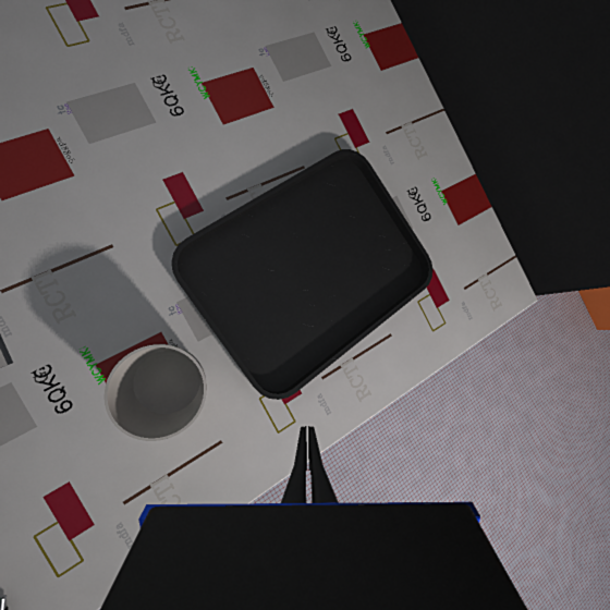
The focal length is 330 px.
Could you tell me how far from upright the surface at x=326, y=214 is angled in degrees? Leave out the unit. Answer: 90
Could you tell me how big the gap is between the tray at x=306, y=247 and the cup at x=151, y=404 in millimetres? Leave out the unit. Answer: 28
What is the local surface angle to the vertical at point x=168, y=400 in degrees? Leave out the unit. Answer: 90
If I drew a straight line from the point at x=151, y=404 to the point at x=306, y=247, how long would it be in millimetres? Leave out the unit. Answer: 227
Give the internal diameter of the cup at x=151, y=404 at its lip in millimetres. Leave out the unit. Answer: 72
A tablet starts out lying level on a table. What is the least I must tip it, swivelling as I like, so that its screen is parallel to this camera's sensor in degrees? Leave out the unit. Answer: 16
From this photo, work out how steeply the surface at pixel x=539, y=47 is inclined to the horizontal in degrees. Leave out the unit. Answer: 90
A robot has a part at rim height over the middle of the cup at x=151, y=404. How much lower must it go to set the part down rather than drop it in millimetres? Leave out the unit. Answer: 60
